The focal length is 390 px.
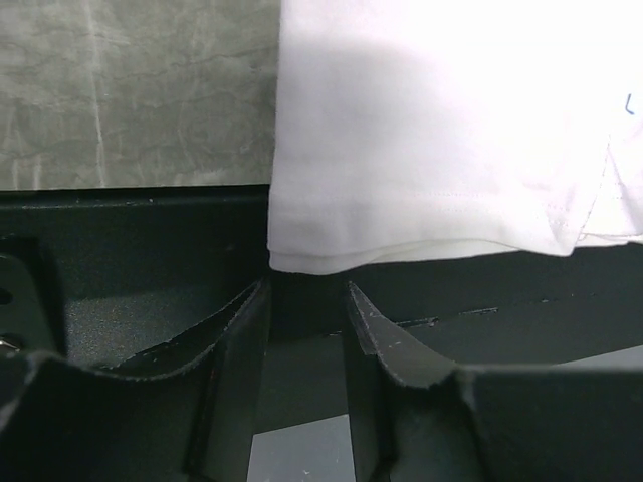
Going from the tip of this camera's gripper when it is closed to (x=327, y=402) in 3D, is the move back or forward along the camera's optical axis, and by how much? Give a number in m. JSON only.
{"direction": "forward", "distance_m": 0.040}

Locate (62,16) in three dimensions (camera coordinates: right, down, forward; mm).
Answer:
(-64, -57, 97)

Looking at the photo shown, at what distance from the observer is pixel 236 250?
14.0cm

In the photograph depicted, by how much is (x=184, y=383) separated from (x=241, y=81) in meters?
0.089

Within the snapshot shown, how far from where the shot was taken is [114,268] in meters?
0.130

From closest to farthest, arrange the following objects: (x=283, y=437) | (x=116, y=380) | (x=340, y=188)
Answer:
(x=116, y=380)
(x=340, y=188)
(x=283, y=437)

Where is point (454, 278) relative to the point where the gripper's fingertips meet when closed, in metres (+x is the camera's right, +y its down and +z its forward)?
(0.067, -0.002, 0.029)

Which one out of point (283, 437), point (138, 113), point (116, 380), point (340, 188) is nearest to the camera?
point (116, 380)

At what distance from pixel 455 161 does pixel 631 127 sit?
0.079 m

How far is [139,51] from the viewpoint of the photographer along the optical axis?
0.105m

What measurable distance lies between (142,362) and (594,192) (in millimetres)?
167

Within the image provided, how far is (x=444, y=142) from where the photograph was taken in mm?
139

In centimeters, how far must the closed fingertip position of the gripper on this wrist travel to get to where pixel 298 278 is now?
0.6

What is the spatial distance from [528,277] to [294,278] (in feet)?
0.396

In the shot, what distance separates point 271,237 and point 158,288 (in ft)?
0.145

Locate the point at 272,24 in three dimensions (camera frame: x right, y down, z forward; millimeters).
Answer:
(-14, -63, 112)

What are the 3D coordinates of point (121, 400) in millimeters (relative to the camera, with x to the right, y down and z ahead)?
(-24, 19, 46)

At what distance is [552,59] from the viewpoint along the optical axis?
136mm

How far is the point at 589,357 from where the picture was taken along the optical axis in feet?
0.822

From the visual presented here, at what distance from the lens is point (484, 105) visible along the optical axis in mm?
137

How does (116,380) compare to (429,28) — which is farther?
(429,28)

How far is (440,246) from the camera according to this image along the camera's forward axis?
0.160 meters

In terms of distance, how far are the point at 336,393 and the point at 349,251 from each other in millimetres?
82

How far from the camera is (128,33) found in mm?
103

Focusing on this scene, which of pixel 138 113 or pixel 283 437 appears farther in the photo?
pixel 283 437

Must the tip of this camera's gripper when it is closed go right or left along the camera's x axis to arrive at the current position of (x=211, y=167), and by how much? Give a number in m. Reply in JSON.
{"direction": "left", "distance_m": 0.029}

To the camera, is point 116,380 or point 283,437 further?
point 283,437
